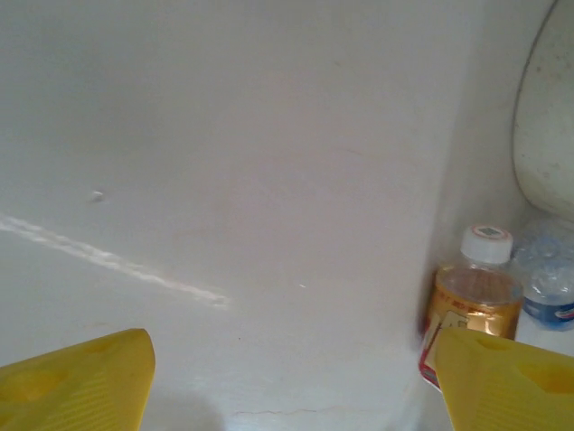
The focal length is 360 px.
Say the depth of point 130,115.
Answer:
5.8 inches
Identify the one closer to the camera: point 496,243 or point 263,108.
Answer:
Point 263,108
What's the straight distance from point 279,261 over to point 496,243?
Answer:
6.4 inches
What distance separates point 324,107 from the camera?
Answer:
7.3 inches
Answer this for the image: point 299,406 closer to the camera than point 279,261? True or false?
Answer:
False
